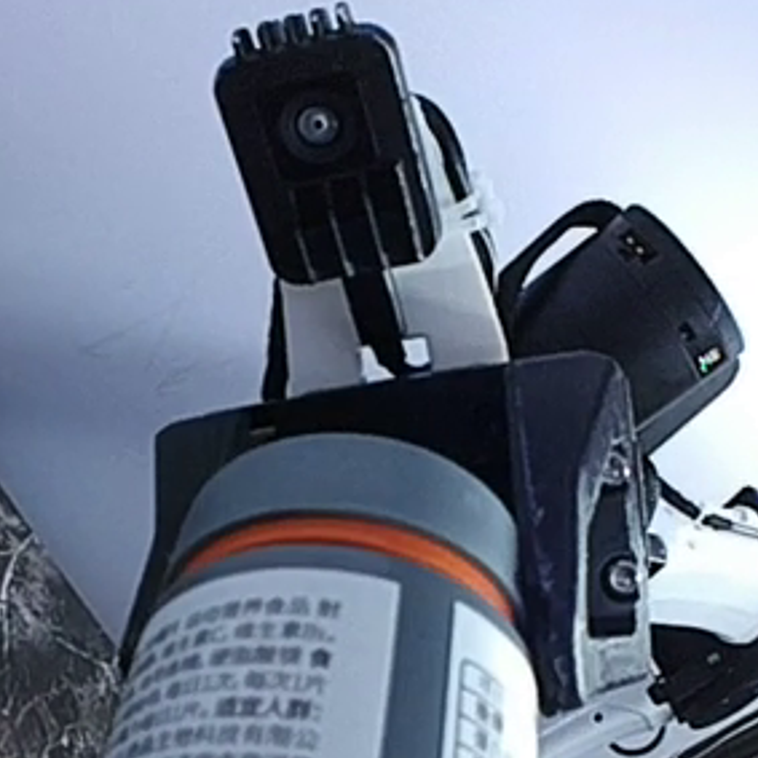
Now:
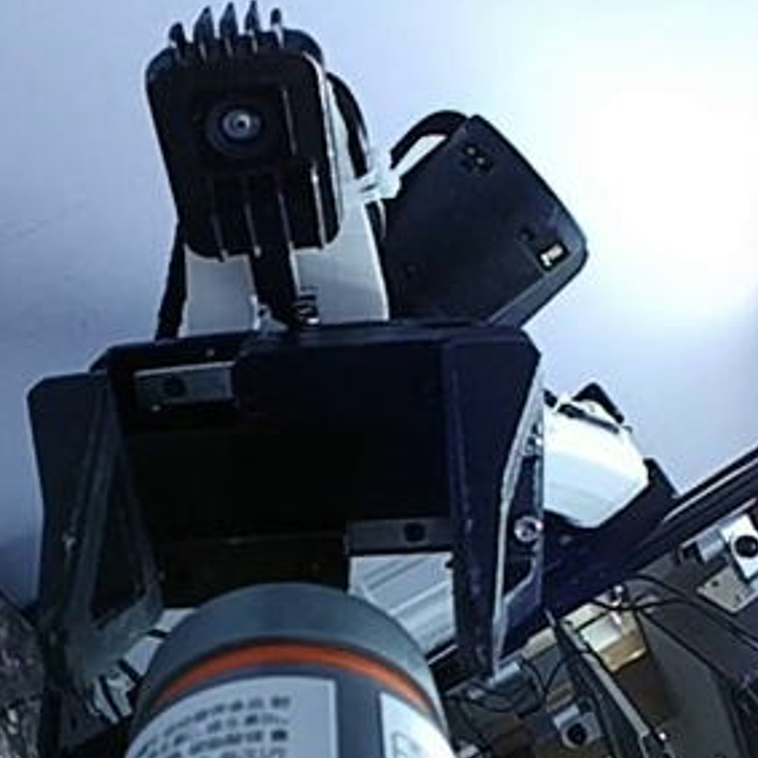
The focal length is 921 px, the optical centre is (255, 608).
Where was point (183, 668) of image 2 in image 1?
moved
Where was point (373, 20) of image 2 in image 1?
[553, 189]
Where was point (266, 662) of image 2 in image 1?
moved
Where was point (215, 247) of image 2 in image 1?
moved
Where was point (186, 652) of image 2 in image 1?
moved
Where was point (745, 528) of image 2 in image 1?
out of view
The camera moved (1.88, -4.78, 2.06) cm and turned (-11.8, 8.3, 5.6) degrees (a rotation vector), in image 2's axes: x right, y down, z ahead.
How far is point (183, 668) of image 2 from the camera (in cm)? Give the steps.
In image 1: it moved, so can't triangulate
Depth: about 13.2 cm
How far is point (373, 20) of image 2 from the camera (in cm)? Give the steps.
In image 1: (553, 189)
Lens distortion: too large to triangulate
Depth: about 56.1 cm
